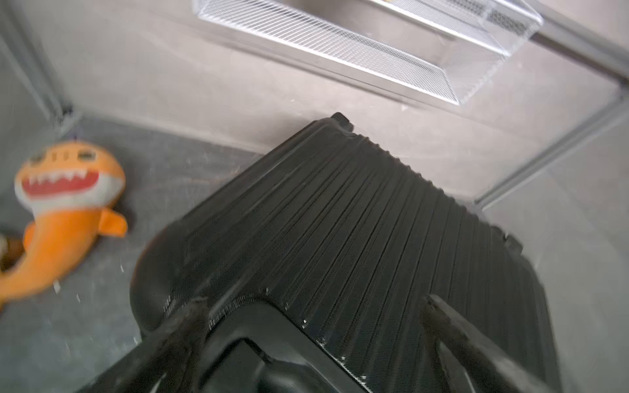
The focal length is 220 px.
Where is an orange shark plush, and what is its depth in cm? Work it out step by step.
Pixel: (65, 210)
Edges: (63, 142), (63, 277)
Size in the image = 277 − 142 = 135 px
True size ≈ 19.4 cm
Depth = focal length × true size / size in the image = 220 × 19.4 / 135 = 31.6 cm
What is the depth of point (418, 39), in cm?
41.8
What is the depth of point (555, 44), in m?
0.424
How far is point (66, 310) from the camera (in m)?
0.301
